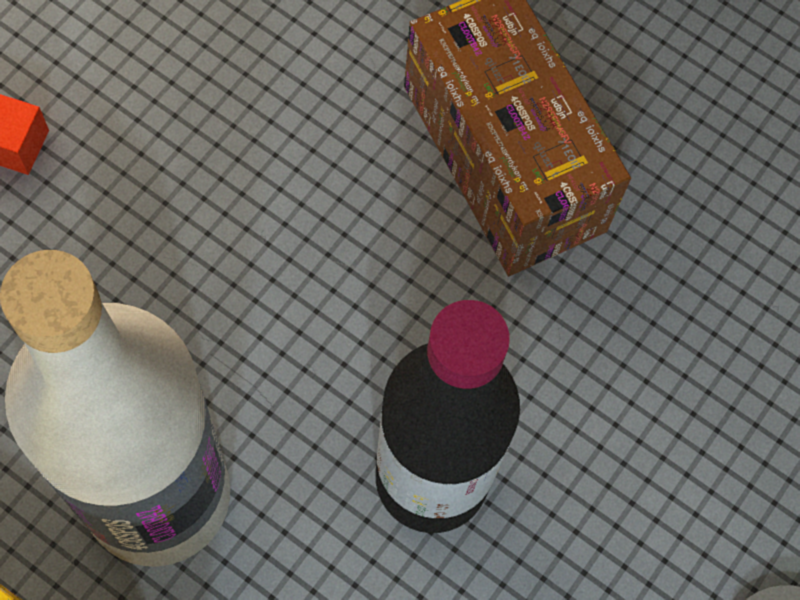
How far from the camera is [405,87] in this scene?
32.80 inches

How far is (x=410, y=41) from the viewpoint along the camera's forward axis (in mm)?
783

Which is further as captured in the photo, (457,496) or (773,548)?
(773,548)

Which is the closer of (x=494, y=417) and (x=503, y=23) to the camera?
(x=494, y=417)

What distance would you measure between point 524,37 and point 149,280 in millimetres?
241

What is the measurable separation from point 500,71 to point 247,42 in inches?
6.58

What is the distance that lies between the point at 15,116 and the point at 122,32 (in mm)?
91

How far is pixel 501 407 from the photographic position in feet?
1.977

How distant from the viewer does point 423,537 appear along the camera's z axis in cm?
74.8

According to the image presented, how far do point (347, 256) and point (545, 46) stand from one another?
0.157 metres

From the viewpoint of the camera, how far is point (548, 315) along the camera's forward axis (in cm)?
79.3

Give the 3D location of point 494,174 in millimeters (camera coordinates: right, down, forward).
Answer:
(48, -64, 741)

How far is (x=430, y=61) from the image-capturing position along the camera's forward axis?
0.763 m

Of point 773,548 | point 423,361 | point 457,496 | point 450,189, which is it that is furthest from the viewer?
point 450,189

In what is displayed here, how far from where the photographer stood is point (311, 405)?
770 mm

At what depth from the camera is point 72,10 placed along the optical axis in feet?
2.774

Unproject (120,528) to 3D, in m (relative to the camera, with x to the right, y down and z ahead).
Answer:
(-0.124, 0.102, 0.643)

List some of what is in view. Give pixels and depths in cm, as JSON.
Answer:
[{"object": "box", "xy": [513, 129], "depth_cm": 74.8}]
